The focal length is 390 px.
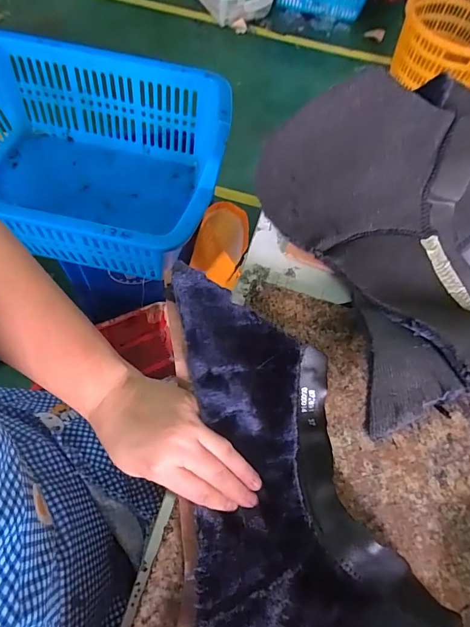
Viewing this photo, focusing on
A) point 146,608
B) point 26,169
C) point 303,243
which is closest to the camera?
point 146,608

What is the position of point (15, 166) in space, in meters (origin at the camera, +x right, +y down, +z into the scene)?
(-0.494, -0.317, 0.868)

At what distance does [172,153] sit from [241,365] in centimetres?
74.7

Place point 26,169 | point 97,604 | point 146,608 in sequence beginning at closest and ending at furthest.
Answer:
1. point 146,608
2. point 97,604
3. point 26,169

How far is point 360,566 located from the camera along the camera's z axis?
0.266 metres

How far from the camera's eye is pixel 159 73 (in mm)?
794

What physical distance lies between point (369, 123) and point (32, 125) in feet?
2.540

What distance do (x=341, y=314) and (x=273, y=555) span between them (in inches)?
9.51

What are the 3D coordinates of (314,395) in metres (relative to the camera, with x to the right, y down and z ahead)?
(0.066, 0.074, 0.331)

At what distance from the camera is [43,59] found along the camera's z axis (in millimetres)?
799

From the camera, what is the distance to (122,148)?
3.052 ft

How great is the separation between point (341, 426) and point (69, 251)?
0.561 meters

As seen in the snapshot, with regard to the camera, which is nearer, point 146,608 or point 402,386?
point 146,608

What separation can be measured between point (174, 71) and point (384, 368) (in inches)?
28.29

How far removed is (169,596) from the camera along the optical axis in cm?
26.0

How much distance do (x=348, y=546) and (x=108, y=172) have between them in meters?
0.854

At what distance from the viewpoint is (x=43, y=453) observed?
0.346 metres

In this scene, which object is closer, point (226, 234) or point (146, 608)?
point (146, 608)

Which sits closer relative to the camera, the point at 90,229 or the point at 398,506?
the point at 398,506

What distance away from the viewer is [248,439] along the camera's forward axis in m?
0.295

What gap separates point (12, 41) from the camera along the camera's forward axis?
0.786 metres

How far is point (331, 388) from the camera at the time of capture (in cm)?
36.8

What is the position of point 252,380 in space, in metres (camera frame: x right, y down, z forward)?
(0.013, 0.057, 0.309)
